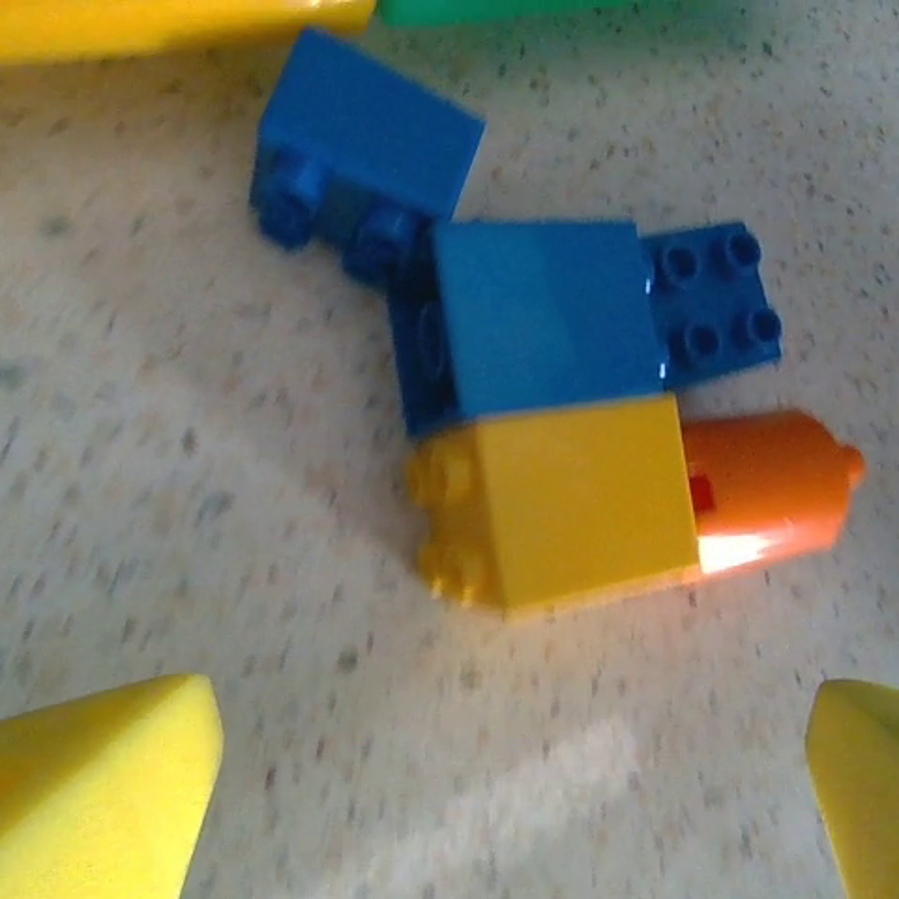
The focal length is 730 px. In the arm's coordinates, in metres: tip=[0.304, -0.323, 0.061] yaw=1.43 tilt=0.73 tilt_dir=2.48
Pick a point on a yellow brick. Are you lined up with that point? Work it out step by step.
Yellow brick: pixel (559, 506)
Spot straight below the gripper: (407, 663)
Error right in the picture ≈ 0.015 m
Error up in the picture ≈ 0.027 m
Picture right, in the arm's axes = (cos(yaw), sin(yaw)) = (cos(1.43), sin(1.43)) = (0.140, 0.990)
Picture up, in the arm's axes = (-sin(yaw), cos(yaw)) = (-0.990, 0.140)
Move = error right × picture right + error up × picture up = 0.015 × (0.140, 0.990) + 0.027 × (-0.990, 0.140) = (-0.025, 0.019) m
New position = tip + move = (0.304, -0.323) + (-0.025, 0.019) = (0.279, -0.304) m
Length of the move = √((-0.025)² + 0.019²) = 0.031 m
Lined up (within 0.02 m)? 0.031 ≥ 0.02, so no
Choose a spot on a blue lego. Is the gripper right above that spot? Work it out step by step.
Blue lego: pixel (366, 154)
Spot straight below the gripper: (407, 663)
Error right in the picture ≈ -0.018 m
Error up in the picture ≈ 0.080 m
Picture right, in the arm's axes = (cos(yaw), sin(yaw)) = (cos(1.43), sin(1.43)) = (0.140, 0.990)
Picture up, in the arm's axes = (-sin(yaw), cos(yaw)) = (-0.990, 0.140)
Move = error right × picture right + error up × picture up = -0.018 × (0.140, 0.990) + 0.080 × (-0.990, 0.140) = (-0.082, -0.007) m
New position = tip + move = (0.304, -0.323) + (-0.082, -0.007) = (0.222, -0.330) m
Length of the move = √((-0.082)² + (-0.007)²) = 0.082 m
Lined up (within 0.02 m)? 0.082 ≥ 0.02, so no
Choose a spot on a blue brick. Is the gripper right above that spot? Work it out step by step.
Blue brick: pixel (515, 317)
Spot straight below the gripper: (407, 663)
Error right in the picture ≈ 0.007 m
Error up in the picture ≈ 0.058 m
Picture right, in the arm's axes = (cos(yaw), sin(yaw)) = (cos(1.43), sin(1.43)) = (0.140, 0.990)
Picture up, in the arm's axes = (-sin(yaw), cos(yaw)) = (-0.990, 0.140)
Move = error right × picture right + error up × picture up = 0.007 × (0.140, 0.990) + 0.058 × (-0.990, 0.140) = (-0.056, 0.015) m
New position = tip + move = (0.304, -0.323) + (-0.056, 0.015) = (0.248, -0.308) m
Length of the move = √((-0.056)² + 0.015²) = 0.058 m
Lined up (within 0.02 m)? 0.058 ≥ 0.02, so no
